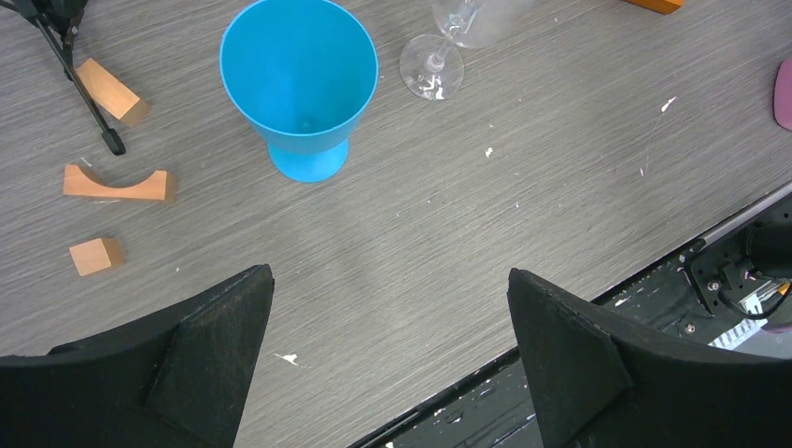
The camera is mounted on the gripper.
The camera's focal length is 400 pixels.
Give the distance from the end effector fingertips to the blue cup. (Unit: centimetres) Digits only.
19.4
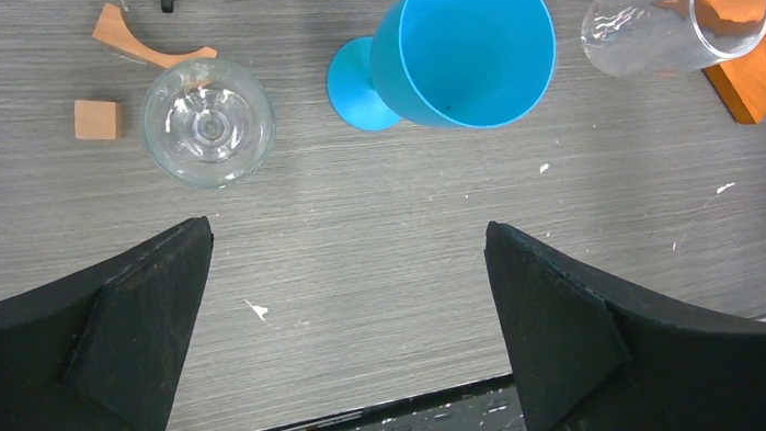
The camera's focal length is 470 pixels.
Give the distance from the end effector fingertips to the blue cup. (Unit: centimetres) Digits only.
19.3
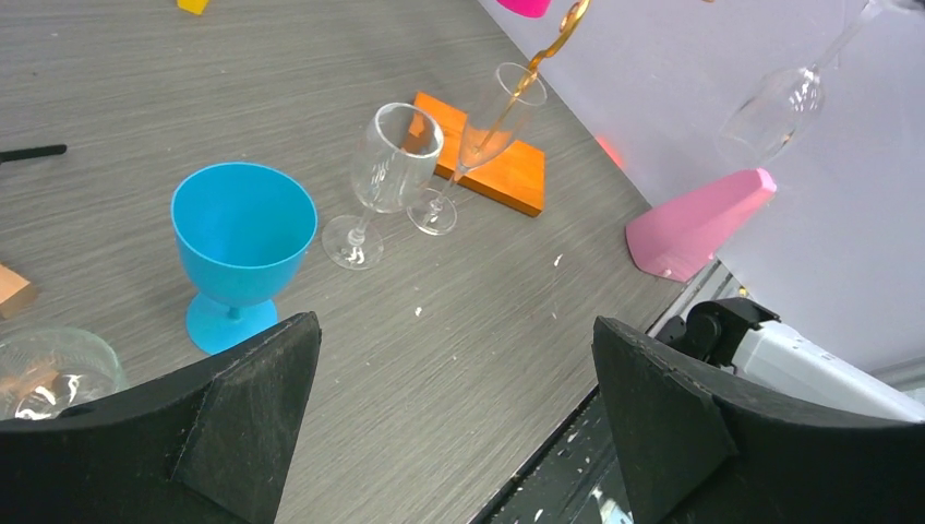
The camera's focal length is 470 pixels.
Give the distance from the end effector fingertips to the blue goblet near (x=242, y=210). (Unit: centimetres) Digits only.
25.5
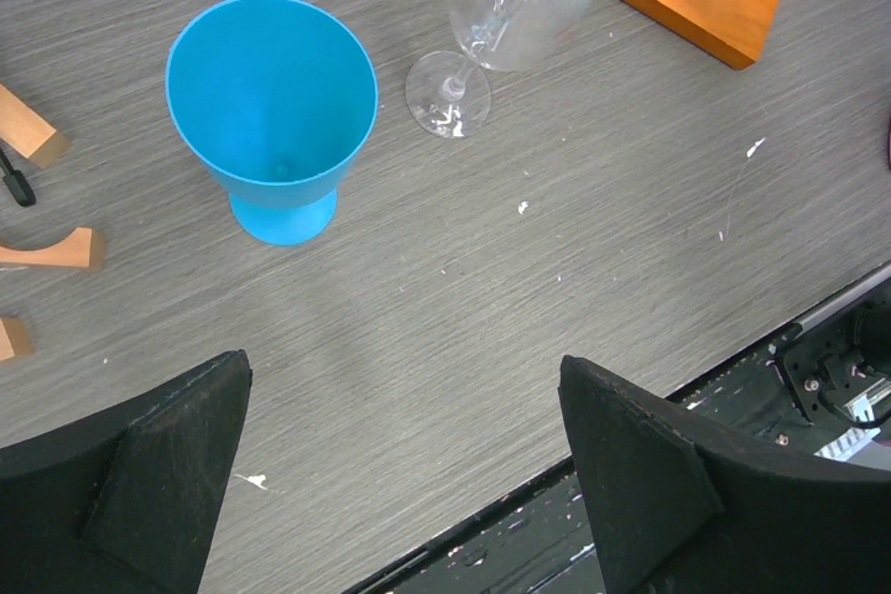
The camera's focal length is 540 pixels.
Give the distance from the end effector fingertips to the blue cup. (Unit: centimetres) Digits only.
19.8
